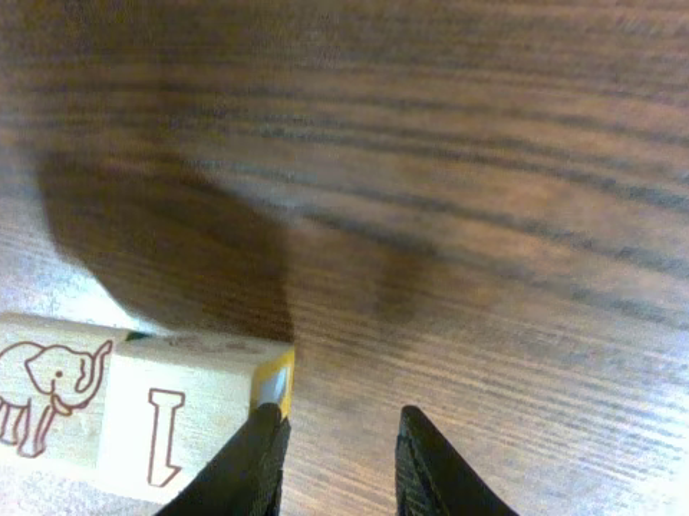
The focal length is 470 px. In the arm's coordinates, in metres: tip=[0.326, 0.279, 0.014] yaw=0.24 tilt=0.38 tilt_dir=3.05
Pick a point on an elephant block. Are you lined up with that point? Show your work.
Elephant block: pixel (35, 410)
Where the gripper would land: (368, 371)
Offset right in the image ≈ -0.059 m
Offset up in the image ≈ 0.002 m
Image right, in the arm's axes = (cos(yaw), sin(yaw)) = (cos(0.24), sin(0.24)) = (0.971, 0.238)
Image up, in the arm's axes = (-sin(yaw), cos(yaw)) = (-0.238, 0.971)
Move = offset right * image right + offset up * image up = -0.059 * (0.971, 0.238) + 0.002 * (-0.238, 0.971) = (-0.058, -0.012) m
Goal = tip + move = (0.326, 0.279) + (-0.058, -0.012) = (0.268, 0.267) m
Distance to move = sqrt((-0.058)^2 + (-0.012)^2) = 0.059 m
Lined up (within 0.02 m)? 0.059 >= 0.02, so no
